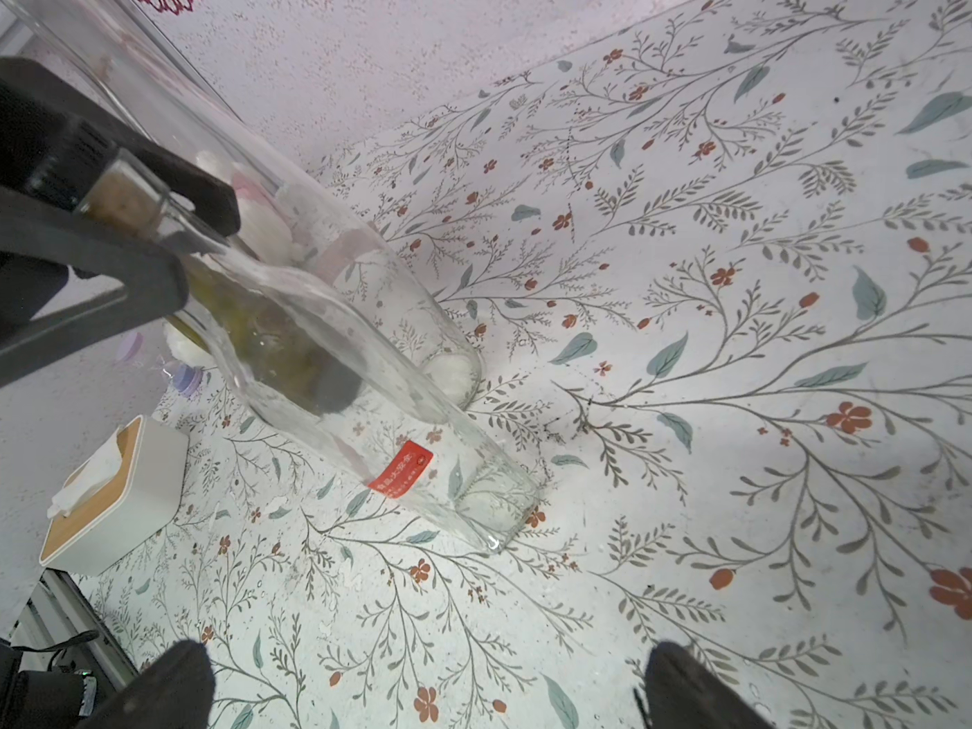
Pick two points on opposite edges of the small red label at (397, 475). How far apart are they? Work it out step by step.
Actual size: about 2.9 cm
Edge pixels: (383, 493), (422, 447)
Apparent size = sqrt((422 - 383)^2 + (493 - 447)^2) = 60 px
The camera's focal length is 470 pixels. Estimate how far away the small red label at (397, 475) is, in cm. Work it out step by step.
Distance = focal length * actual size / apparent size = 470 * 2.9 / 60 = 22.7 cm
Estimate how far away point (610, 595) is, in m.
0.253
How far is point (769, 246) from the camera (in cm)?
28.8
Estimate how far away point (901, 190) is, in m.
0.259
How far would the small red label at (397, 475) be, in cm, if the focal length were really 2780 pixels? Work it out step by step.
Distance = focal length * actual size / apparent size = 2780 * 2.9 / 60 = 134.4 cm
